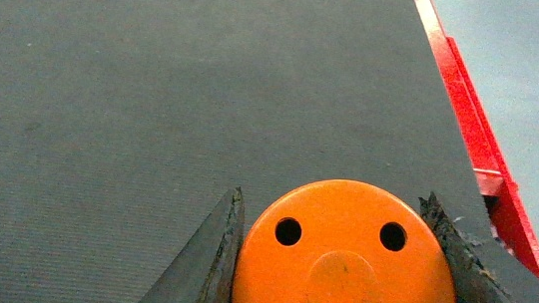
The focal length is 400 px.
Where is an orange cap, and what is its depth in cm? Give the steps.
Location: (338, 254)
Edges: (240, 252), (441, 252)
Size in pixels = 441 - 240 = 201 px
True size ≈ 4.2 cm
Distance from the camera = focal length * true size / size in pixels = 400 * 4.2 / 201 = 8.4 cm
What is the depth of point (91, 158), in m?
0.308
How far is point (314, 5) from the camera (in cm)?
52.7
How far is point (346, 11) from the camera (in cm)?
52.8
